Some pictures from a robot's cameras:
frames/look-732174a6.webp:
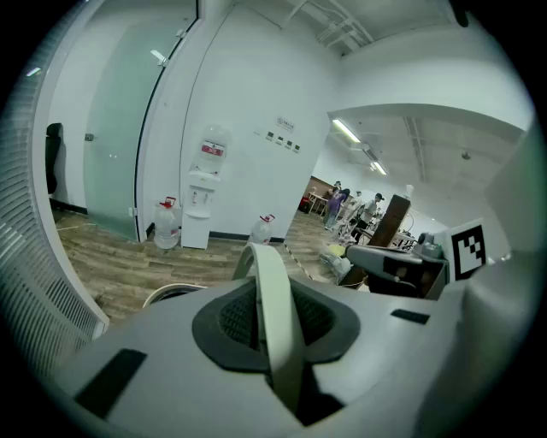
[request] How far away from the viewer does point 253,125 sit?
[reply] 46 inches
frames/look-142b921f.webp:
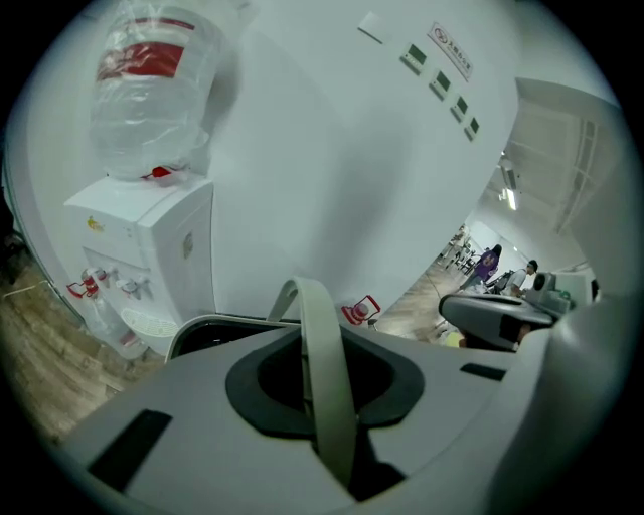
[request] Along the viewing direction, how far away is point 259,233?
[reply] 19 inches
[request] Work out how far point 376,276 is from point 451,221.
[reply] 21 inches
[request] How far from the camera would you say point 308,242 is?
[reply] 22 inches
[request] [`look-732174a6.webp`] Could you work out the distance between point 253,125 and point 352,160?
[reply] 202 inches
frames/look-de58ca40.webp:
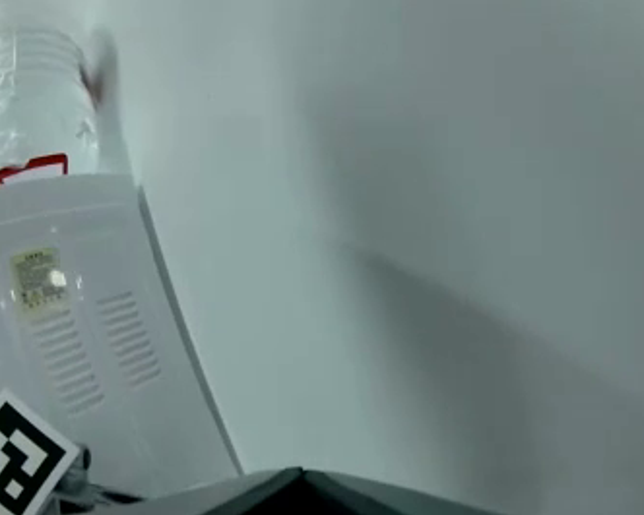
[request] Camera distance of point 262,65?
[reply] 9 inches
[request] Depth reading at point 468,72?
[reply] 6 inches
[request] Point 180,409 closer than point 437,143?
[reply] No
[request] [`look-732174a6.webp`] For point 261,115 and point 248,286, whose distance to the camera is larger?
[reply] Point 261,115
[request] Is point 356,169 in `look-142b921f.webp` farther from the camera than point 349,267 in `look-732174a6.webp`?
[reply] No
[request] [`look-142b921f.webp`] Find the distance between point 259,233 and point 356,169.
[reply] 15 inches
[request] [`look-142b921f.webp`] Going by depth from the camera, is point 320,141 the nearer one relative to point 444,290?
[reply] Yes
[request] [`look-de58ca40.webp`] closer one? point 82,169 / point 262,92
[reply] Point 262,92
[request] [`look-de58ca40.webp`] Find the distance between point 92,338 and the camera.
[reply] 11 inches
